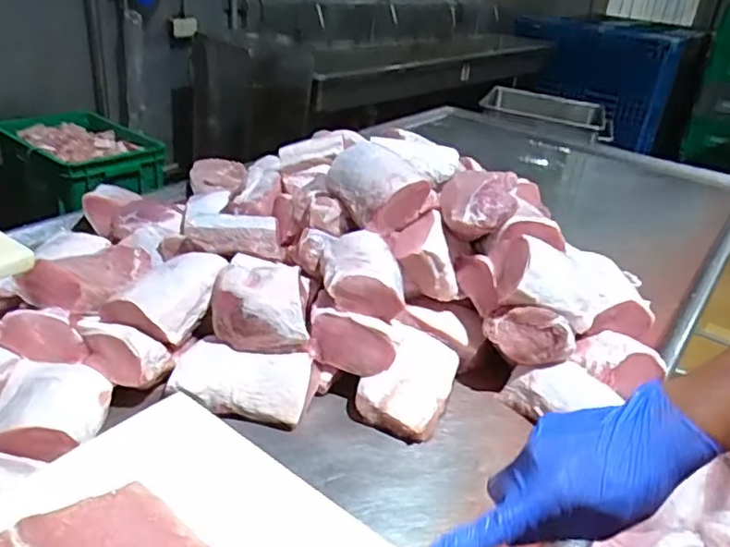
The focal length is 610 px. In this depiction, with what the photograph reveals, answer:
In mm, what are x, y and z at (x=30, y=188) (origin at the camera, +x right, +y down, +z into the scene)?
(-1025, -259, 1879)

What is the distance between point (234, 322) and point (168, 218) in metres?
0.396

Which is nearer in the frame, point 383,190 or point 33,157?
point 383,190

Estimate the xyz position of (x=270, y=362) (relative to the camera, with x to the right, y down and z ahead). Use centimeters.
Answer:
(-13.0, 12.2, 83.9)

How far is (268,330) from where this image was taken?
836 millimetres

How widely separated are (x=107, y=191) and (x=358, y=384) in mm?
709

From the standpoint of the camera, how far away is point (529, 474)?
40.7 centimetres

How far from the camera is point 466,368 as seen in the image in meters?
0.964

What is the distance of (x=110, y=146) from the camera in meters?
2.035

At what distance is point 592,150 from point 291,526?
200.1cm

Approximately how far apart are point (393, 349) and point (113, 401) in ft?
1.247

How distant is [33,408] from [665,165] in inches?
76.97

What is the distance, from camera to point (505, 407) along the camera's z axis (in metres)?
0.896

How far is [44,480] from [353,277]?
17.57 inches

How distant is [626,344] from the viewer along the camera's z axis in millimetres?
890

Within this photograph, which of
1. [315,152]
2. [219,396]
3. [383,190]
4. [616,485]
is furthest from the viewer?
[315,152]

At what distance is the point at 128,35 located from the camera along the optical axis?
7.471 ft

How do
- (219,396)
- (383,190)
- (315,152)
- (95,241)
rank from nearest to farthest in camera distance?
1. (219,396)
2. (383,190)
3. (95,241)
4. (315,152)

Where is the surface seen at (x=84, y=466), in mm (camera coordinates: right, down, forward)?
(-238, 163, 519)

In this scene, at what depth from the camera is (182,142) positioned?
272.2 centimetres

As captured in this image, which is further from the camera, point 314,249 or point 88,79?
point 88,79

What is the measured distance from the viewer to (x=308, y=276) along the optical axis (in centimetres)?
96.4

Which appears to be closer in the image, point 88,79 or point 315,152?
point 315,152
